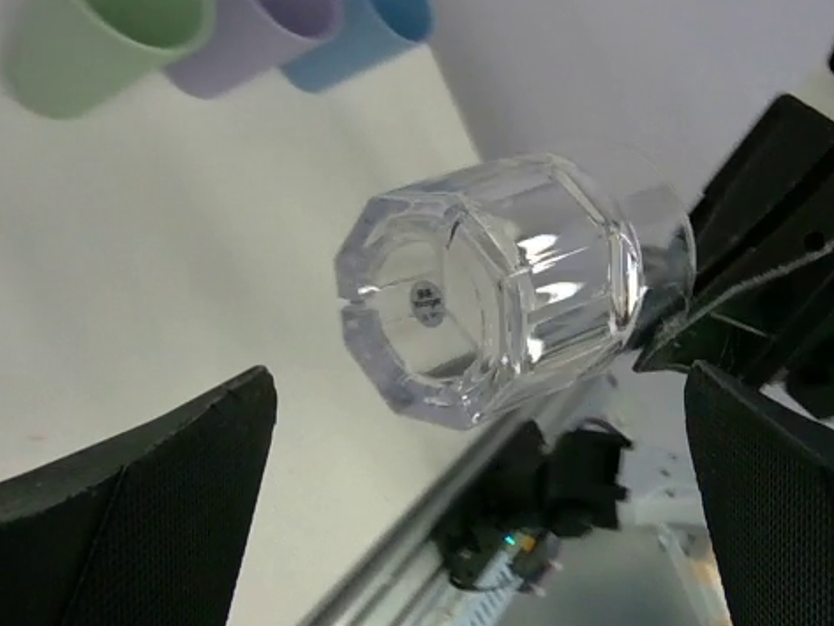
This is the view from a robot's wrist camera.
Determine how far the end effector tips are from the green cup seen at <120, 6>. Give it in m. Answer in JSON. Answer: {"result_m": 0.412}
